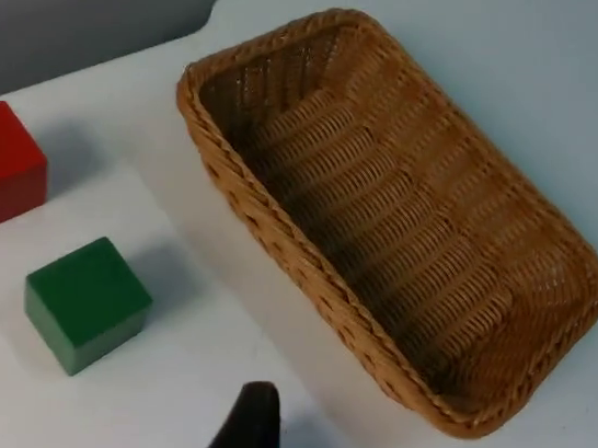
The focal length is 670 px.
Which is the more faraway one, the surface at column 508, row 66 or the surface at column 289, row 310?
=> The surface at column 508, row 66 lies farther out.
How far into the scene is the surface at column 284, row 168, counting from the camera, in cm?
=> Roughly 51.2 centimetres from the viewpoint.
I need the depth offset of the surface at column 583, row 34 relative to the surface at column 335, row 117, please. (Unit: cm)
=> The gap is 20.2 centimetres.
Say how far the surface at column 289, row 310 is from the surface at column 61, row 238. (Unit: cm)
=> I'd say 15.7 centimetres.
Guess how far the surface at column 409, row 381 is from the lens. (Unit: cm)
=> Roughly 38.3 centimetres.
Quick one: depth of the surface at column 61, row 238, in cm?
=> It's about 43.7 centimetres away.
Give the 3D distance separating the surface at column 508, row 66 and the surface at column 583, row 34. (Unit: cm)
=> It's about 13.6 centimetres.
